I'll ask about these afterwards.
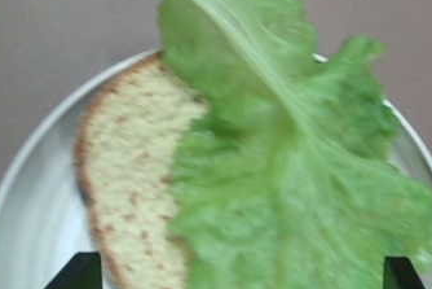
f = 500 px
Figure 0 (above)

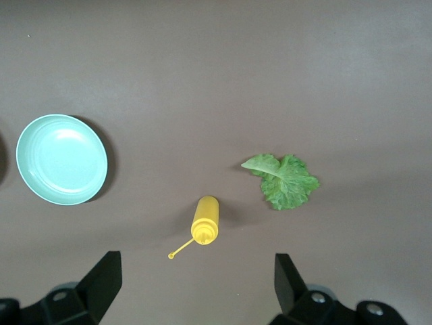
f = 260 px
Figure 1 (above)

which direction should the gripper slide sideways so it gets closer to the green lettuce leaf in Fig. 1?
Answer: Right
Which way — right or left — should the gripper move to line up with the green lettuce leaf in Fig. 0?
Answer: Right
